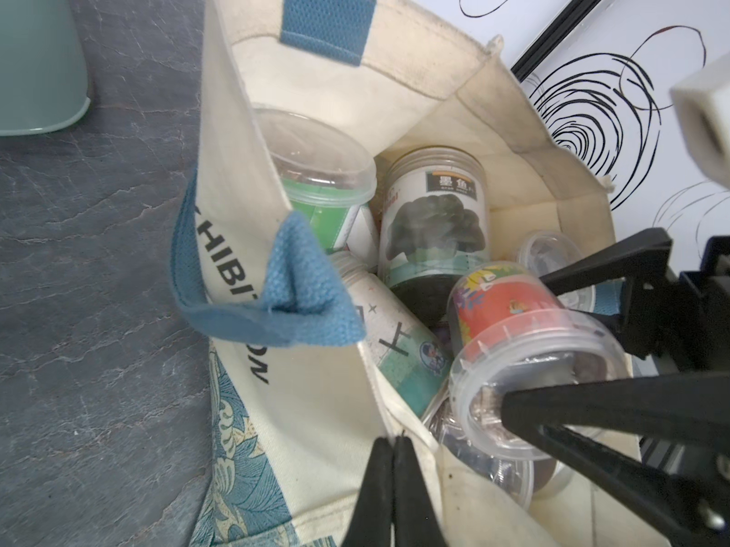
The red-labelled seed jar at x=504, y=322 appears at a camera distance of 12 cm.
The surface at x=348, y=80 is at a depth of 16 cm.
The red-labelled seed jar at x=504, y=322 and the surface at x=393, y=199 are 12 cm apart.
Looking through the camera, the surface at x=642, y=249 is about 14 cm away.
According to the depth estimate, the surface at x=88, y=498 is 20 cm from the camera.
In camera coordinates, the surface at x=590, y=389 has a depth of 10 cm.
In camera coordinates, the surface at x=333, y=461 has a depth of 13 cm.
